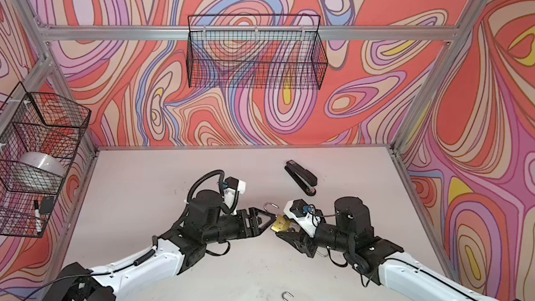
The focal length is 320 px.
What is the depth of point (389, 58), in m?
1.028
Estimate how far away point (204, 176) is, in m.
0.633
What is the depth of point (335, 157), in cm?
124.1
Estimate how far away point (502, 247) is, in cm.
79.3
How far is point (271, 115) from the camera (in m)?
1.184
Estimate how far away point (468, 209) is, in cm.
90.4
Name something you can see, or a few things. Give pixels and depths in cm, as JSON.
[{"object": "white tape roll", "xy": [43, 171], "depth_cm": 70.8}, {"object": "black stapler", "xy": [308, 181], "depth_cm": 108.4}]
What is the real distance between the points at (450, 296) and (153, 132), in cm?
103.6
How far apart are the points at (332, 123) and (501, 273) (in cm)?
67.2
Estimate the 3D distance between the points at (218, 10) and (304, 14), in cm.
25.0
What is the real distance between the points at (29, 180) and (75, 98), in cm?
45.5
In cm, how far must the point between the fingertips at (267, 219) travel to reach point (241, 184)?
11.2
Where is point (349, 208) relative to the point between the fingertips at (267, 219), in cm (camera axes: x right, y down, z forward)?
14.9, -4.1, -14.9
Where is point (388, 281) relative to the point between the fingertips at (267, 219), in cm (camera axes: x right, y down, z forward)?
19.6, 8.6, -21.4
